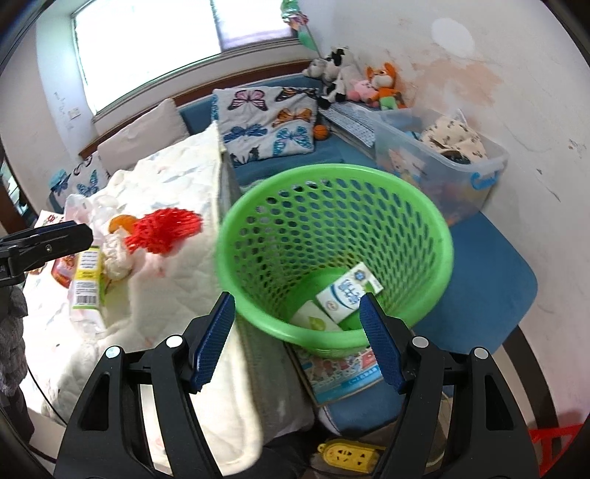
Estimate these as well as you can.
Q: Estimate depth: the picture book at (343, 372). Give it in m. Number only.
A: 0.338
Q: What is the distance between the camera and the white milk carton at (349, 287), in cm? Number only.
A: 38.9
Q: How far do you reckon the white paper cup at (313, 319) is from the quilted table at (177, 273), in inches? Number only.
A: 8.8
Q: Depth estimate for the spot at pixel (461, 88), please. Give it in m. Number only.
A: 0.492
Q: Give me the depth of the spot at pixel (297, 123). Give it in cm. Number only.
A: 108.1
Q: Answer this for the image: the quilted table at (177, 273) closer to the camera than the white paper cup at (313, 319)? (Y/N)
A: Y
